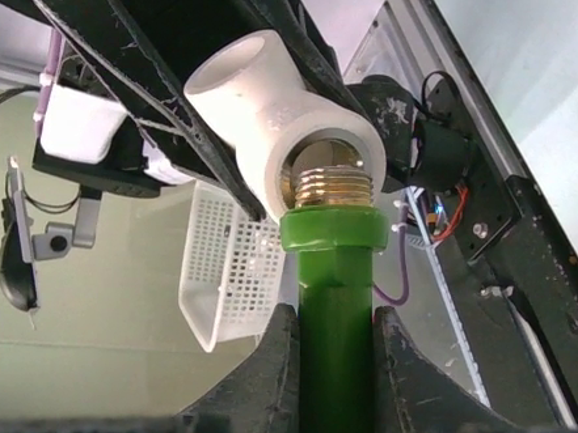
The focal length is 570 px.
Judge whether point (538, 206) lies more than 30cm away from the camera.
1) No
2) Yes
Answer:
2) Yes
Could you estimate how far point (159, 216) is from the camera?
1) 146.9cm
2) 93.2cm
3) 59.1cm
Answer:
1) 146.9cm
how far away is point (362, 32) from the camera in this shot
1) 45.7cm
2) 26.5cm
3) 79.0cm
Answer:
3) 79.0cm
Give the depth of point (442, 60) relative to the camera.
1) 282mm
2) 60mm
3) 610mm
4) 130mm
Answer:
3) 610mm
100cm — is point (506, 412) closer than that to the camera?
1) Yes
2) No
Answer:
1) Yes
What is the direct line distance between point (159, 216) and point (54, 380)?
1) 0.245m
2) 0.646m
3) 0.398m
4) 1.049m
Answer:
2) 0.646m
